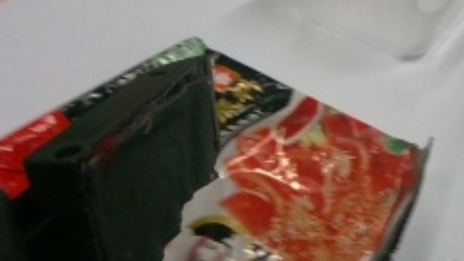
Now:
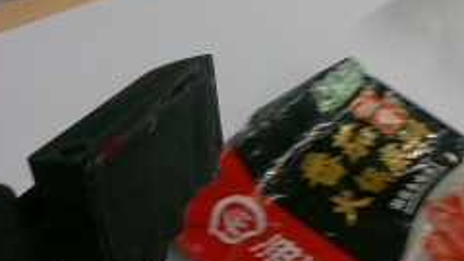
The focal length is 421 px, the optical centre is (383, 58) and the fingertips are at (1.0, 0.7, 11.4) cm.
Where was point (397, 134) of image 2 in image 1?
[229, 91]
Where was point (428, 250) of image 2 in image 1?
[231, 167]
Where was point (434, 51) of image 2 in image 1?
[291, 34]
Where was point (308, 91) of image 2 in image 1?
[149, 64]
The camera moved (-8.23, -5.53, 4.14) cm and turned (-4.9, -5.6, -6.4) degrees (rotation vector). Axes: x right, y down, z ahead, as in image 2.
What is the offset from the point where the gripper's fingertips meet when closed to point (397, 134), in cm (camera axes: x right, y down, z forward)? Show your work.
Same point in image 1: (229, 91)
Lens distortion: small
Without the rotation = (229, 91) rotated by (4.9, 5.6, 6.4) degrees = (274, 40)
Shift in x = 274 − 397 = -123 px
Pixels from centre = 274 − 383 = -109 px
Depth = (focal length × move right − pixels from centre × move ahead) ÷ shift = (421 × (-8.23) − (-109) × 4.14) ÷ (-123) = (-3464.83 − (-451.26)) ÷ (-123) = -3013.57 ÷ (-123) = 24.5 cm
Right of the camera = (x − centre x) × depth ÷ focal length = (397 − 383) × 24.5 ÷ 421 = 0.8 cm
Down from the camera = (y − centre y) × depth ÷ focal length = (134 − 58) × 24.5 ÷ 421 = 4.4 cm
Offset = (right, down, depth) − fingertips = (0.8, 4.4, 24.5) − (1.0, 0.7, 11.4) = (-0.2, 3.7, 13.1) cm
Is that point where the fingertips would close? no
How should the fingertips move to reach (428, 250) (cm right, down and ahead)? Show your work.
Same point in image 1: (231, 167)
Lens distortion: small
Without the rotation = (231, 167) rotated by (4.9, 5.6, 6.4) degrees = (269, 112)
Shift in x = 269 − 428 = -159 px
Pixels from centre = 269 − 383 = -114 px
Depth = (focal length × move right − pixels from centre × move ahead) ÷ shift = (421 × (-8.23) − (-114) × 4.14) ÷ (-159) = (-3464.83 − (-471.96)) ÷ (-159) = -2992.87 ÷ (-159) = 18.8 cm
Right of the camera = (x − centre x) × depth ÷ focal length = (428 − 383) × 18.8 ÷ 421 = 2.0 cm
Down from the camera = (y − centre y) × depth ÷ focal length = (250 − 58) × 18.8 ÷ 421 = 8.6 cm
Offset = (right, down, depth) − fingertips = (2.0, 8.6, 18.8) − (1.0, 0.7, 11.4) = (1.0, 7.9, 7.4) cm
Is that point where the fingertips would close? no
